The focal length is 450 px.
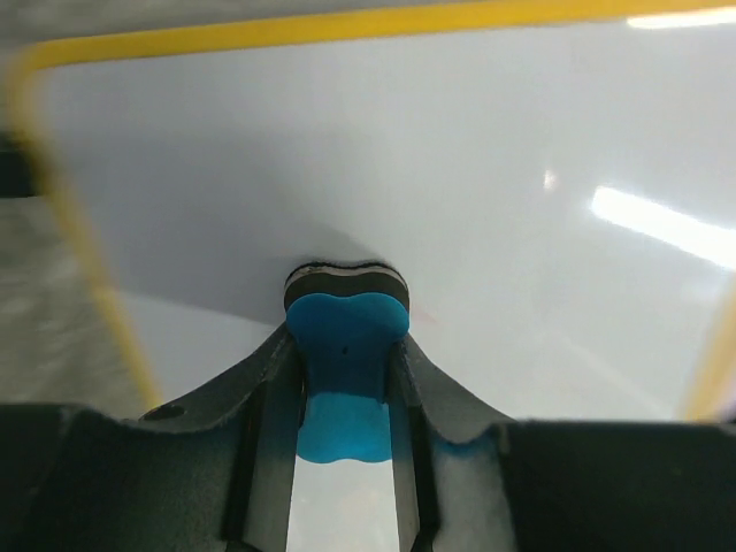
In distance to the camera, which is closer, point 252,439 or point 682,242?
point 252,439

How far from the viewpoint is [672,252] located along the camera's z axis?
15.5 cm

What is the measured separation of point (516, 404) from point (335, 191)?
0.12 meters

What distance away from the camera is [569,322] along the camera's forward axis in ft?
0.56

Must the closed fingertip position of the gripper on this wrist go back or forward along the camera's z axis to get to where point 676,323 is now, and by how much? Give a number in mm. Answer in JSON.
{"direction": "forward", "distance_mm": 26}

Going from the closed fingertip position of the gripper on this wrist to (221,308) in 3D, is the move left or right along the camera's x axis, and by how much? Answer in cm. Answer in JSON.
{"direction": "left", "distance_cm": 4.5}

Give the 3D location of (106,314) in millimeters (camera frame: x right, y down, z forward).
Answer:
(-104, 14, 179)

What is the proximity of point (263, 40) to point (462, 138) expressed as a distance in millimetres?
61

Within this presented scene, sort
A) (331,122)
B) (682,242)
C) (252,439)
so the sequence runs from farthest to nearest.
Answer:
(682,242)
(331,122)
(252,439)

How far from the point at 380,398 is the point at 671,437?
11.2 cm

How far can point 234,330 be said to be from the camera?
16.4cm

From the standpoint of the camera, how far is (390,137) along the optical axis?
5.06 inches

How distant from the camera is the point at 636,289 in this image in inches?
6.44

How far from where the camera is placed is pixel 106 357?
0.607 ft

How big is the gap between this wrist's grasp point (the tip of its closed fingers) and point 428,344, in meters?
0.03

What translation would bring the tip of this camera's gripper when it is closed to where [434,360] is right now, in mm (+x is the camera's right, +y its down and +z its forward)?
(32, 13, 21)

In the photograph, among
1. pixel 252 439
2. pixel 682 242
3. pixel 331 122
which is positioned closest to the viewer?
pixel 252 439

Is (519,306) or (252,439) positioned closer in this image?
(252,439)

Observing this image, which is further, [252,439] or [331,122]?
[331,122]

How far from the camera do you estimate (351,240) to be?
0.464 feet

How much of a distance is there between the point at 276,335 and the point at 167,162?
0.06 metres

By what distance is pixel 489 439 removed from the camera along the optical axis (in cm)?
3.9

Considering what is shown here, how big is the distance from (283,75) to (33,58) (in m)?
0.07

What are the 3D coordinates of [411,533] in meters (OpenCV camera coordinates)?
(0.009, 0.048, 0.085)

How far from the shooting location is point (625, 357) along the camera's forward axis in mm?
183

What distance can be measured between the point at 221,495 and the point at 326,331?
6.6 centimetres

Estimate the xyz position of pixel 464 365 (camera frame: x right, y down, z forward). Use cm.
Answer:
(3.7, 3.3, 17.2)
